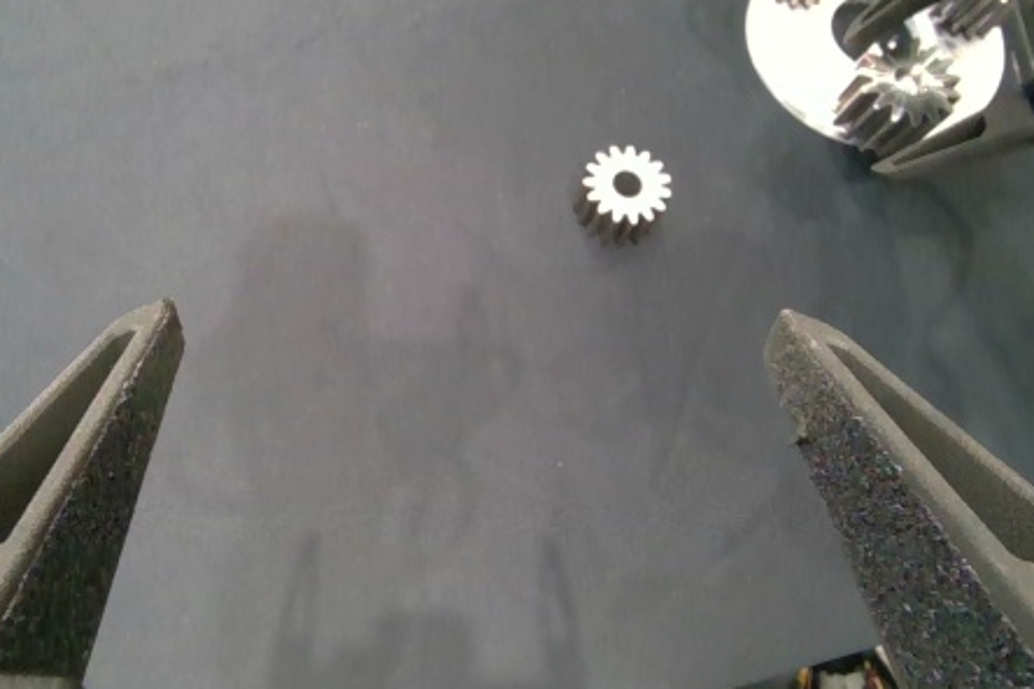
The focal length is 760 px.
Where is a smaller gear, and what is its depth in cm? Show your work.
Location: (895, 103)
Endpoints: (869, 152), (924, 50)
Apparent size = √((924 - 869)² + (152 - 50)²) = 116 px
Physical size ≈ 6.1 cm
Depth = focal length · physical size / apparent size = 760 · 6.1 / 116 = 40.0 cm
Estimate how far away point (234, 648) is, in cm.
33.0
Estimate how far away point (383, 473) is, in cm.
35.3
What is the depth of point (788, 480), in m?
0.35
